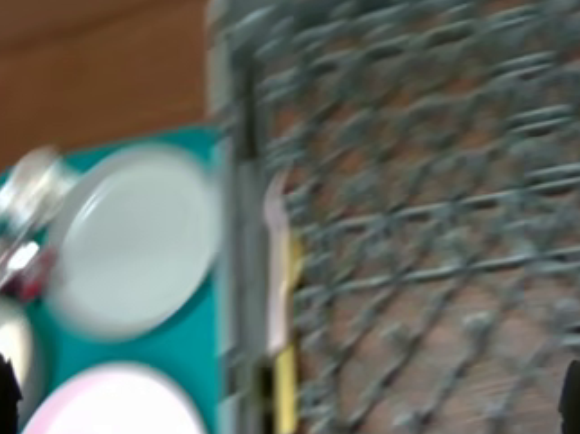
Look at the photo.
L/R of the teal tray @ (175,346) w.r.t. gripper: left
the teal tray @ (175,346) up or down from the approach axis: down
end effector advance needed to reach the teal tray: 32.3 cm
